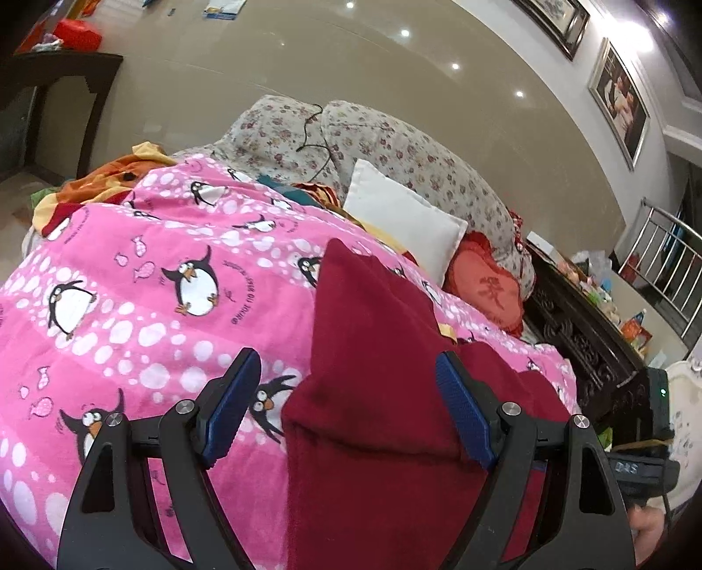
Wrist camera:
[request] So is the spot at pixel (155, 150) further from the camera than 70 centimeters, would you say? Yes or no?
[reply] No.
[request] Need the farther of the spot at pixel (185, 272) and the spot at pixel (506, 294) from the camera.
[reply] The spot at pixel (506, 294).
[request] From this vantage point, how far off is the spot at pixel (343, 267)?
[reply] 21.7 centimeters.
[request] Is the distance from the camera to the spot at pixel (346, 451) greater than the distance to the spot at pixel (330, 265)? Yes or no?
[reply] No.
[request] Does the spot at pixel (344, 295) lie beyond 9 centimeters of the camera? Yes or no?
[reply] Yes.
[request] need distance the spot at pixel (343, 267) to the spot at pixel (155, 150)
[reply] 53.6 centimeters.
